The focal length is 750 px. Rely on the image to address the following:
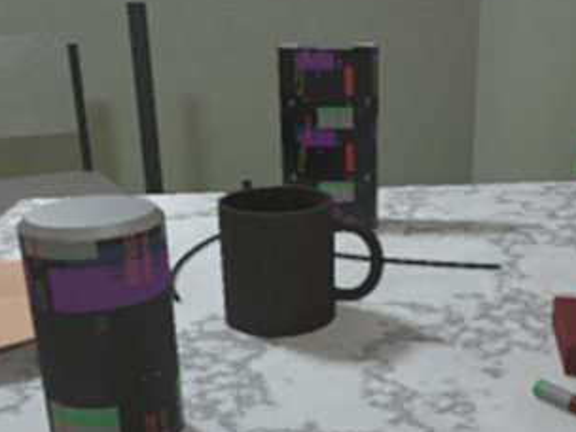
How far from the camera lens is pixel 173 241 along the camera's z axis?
0.73 meters

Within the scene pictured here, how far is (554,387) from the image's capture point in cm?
40.2

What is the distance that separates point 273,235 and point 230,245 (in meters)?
0.03

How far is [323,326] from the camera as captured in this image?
518 mm

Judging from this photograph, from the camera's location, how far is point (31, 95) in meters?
2.20

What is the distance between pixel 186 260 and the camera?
672 millimetres

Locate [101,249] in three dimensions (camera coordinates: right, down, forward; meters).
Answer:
(-0.080, 0.015, 0.336)

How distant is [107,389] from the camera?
13.86 inches

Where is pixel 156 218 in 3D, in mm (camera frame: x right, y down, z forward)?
(-60, 2, 356)

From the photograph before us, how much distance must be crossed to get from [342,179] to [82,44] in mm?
2235

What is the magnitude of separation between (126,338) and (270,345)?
6.34 inches

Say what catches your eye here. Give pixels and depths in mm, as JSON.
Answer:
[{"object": "mug", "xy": [287, 260], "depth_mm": 492}, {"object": "box", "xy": [332, 124], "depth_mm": 722}]

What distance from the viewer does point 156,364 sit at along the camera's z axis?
0.36 metres

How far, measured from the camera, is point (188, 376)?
45.9cm

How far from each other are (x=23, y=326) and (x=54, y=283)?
0.700ft
